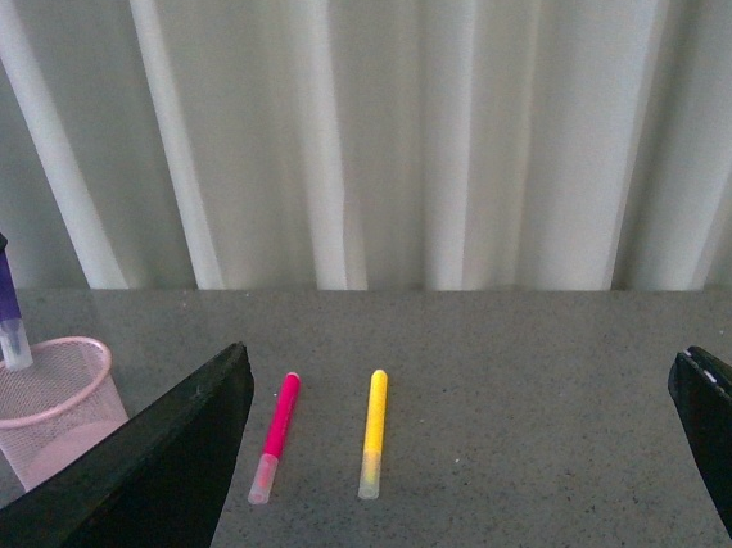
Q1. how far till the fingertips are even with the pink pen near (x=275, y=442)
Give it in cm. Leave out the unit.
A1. 21.4

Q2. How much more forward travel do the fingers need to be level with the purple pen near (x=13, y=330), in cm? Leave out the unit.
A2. 22.8

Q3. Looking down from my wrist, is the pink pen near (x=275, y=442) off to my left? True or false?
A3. True

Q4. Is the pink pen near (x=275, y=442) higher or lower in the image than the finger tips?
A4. Lower

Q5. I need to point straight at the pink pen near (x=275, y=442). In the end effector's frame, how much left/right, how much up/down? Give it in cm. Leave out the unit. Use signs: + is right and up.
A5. (-12.4, -29.0)

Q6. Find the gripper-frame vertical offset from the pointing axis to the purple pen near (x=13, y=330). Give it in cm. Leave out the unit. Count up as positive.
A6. -18.2

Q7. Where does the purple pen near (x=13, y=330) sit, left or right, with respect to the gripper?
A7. left

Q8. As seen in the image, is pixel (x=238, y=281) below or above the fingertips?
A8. Above

